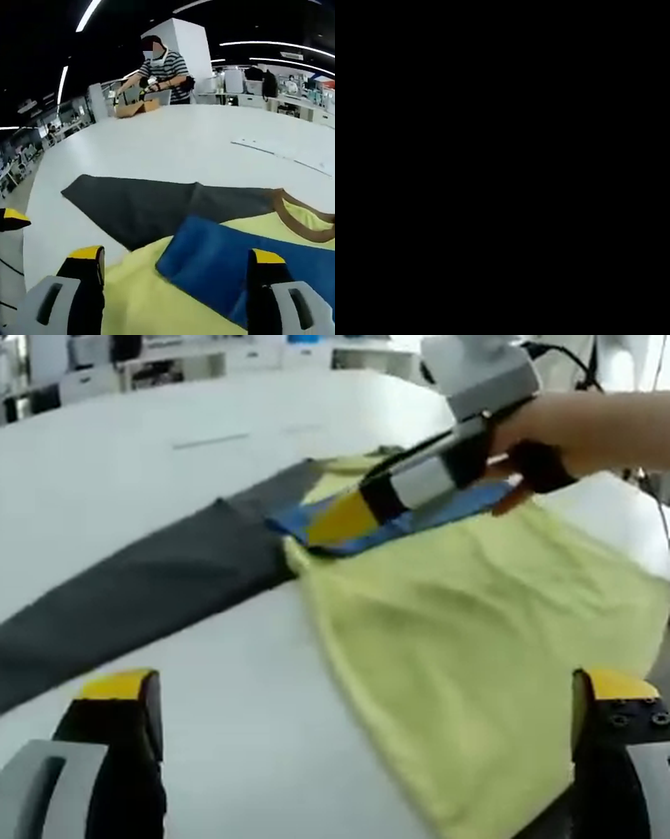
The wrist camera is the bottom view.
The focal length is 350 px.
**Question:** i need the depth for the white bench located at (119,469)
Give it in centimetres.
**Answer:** 41.8 cm

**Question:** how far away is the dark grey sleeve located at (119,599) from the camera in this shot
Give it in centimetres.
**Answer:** 23.9 cm

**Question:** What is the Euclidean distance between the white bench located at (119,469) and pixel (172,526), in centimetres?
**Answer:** 21.8 cm

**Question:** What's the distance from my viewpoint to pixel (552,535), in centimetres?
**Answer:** 34.0 cm

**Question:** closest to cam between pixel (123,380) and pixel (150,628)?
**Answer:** pixel (150,628)

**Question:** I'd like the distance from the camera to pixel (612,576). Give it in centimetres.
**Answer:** 28.5 cm

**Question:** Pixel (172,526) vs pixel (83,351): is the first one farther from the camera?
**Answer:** nope

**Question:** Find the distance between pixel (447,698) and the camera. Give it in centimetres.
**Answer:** 20.0 cm

